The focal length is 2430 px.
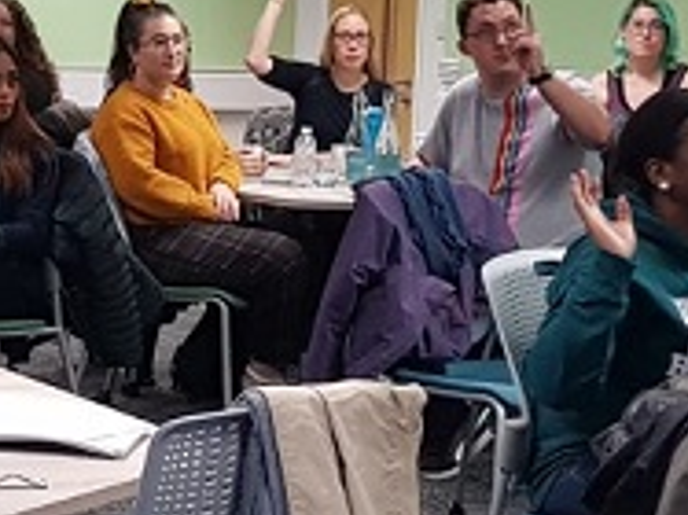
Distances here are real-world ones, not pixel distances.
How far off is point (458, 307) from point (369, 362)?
0.30 m

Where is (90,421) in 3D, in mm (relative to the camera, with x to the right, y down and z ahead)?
(-347, 224, 3302)

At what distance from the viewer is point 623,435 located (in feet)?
8.71

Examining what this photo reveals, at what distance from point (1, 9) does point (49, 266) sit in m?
1.75

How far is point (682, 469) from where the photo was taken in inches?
99.0

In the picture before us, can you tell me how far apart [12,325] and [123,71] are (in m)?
1.50

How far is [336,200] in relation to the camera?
7090 mm

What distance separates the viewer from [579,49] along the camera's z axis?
10.2 meters

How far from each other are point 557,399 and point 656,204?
368mm

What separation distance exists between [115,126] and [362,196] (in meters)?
1.30

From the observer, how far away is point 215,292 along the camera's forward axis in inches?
276

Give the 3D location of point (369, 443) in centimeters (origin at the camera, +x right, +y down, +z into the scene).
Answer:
(3, 22, 285)

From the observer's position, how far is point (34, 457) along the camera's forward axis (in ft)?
10.4

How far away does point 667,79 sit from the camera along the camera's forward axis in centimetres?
813

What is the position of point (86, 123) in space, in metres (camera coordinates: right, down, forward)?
(-0.87, -0.45, 8.17)

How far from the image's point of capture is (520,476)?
4.20 metres

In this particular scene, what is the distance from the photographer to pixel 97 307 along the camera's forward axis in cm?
648
